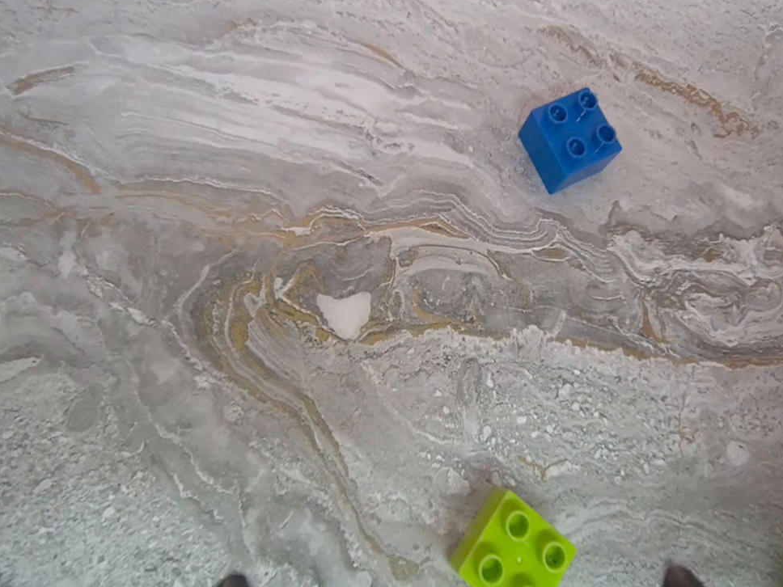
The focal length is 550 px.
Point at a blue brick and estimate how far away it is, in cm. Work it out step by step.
Position in the image: (569, 136)
Edges: (531, 159), (605, 119)
Span in the image = √((605 - 531)² + (159 - 119)²) = 84 px
True span ≈ 3.7 cm
Distance = focal length · true span / span in the image = 550 · 3.7 / 84 = 24.2 cm
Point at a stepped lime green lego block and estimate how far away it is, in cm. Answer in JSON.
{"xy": [515, 556], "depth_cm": 19.1}
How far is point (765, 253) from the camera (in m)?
0.268
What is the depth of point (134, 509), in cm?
18.6
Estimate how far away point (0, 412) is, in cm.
18.5
